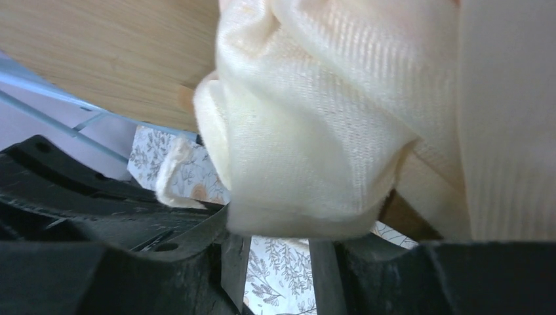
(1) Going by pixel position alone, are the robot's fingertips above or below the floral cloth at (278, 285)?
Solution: above
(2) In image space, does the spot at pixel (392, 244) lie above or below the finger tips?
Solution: below
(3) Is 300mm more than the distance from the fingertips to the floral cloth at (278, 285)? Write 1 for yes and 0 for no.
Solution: 1
